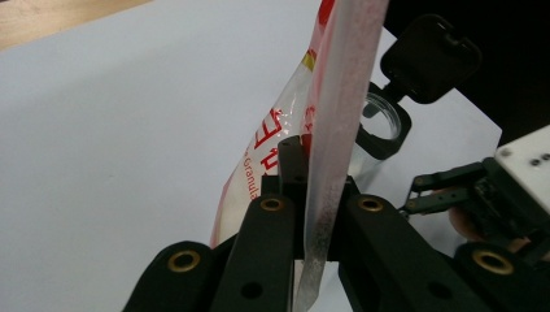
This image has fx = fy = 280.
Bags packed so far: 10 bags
Not the pixel distance, the real one: how far is the surface at (184, 248) from the spot @ (382, 122), in centimetres? 28.9
Guess how far the surface at (208, 215) is from the lens. I need it in centimetres. 26.4
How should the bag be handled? Grip it firmly but gently and keep it upright so that it doesn't tear or spill.
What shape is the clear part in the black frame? Round
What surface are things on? A plain white tabletop
hey which is further back, the surface at (204, 148) or the surface at (184, 248) surface at (204, 148)
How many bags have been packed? 10 bags have been packed so far.
